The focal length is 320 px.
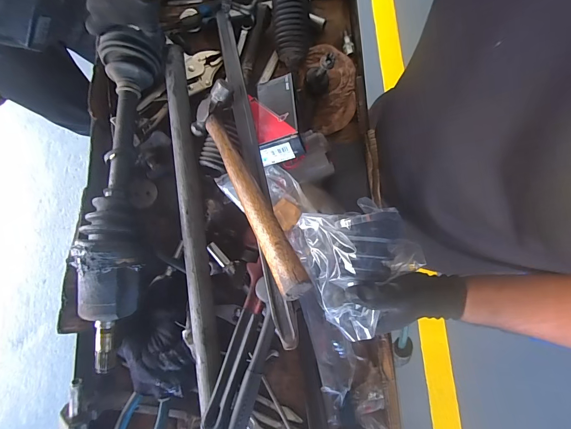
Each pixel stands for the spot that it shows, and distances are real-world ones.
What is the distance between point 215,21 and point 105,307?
1.699ft

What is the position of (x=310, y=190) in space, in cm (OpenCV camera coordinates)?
(3.8, -3.6, 49.0)

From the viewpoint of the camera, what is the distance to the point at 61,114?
880 mm

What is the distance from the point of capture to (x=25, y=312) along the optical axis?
4.506ft

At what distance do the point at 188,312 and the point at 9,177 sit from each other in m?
1.606

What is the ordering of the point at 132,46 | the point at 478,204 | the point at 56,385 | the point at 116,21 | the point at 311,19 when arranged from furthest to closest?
the point at 56,385, the point at 311,19, the point at 132,46, the point at 116,21, the point at 478,204

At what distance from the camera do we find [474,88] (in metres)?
0.240

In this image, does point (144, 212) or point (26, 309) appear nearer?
point (144, 212)

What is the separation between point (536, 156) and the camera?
0.220 meters

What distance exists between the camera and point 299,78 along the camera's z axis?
0.568 meters

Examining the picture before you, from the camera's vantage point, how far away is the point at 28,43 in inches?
24.42

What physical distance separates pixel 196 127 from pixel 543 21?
42.5 centimetres

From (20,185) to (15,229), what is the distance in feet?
0.685

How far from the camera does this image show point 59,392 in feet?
4.333

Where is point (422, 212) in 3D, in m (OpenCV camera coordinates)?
(0.162, -0.002, 0.382)

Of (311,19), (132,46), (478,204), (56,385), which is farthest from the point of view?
(56,385)

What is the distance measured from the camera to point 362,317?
0.406 m

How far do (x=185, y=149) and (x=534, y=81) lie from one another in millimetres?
423

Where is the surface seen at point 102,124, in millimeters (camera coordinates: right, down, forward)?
(-312, -154, 553)

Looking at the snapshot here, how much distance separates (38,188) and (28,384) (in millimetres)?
827

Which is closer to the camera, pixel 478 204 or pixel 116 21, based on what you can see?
pixel 478 204

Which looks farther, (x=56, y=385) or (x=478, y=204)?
(x=56, y=385)

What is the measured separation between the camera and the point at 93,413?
44.5cm
